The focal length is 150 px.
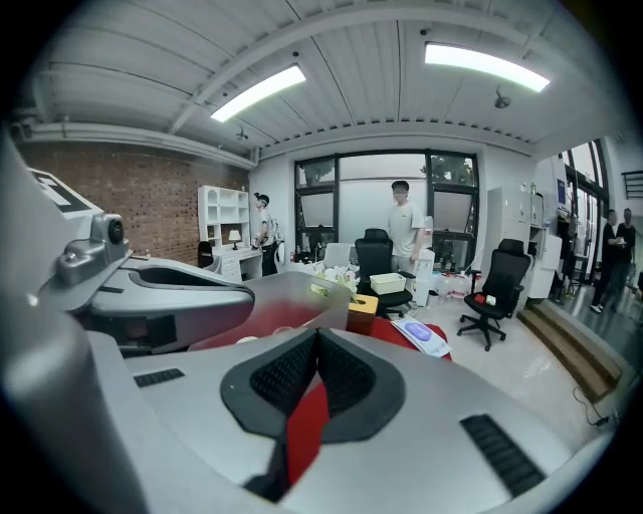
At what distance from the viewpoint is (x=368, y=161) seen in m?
2.475

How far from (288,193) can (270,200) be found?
45.1cm

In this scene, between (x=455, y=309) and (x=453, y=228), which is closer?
(x=455, y=309)

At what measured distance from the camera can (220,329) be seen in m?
0.085

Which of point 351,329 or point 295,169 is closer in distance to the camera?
point 351,329

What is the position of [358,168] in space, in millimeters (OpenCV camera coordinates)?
(687, -1634, 2570)

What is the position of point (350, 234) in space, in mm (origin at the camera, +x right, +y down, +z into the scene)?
(550, -403, 2857)

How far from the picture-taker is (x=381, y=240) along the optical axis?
180.9 cm

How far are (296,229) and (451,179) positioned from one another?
3.138 meters

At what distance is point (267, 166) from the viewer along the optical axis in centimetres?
290.0

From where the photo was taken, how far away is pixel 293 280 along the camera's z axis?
1.584 feet

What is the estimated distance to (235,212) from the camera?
8.893ft

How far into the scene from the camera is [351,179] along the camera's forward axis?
2.655 m

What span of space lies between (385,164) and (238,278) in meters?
3.346

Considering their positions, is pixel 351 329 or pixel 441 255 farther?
pixel 441 255

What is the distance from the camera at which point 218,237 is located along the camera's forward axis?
7.951 ft

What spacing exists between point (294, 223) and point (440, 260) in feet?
9.835
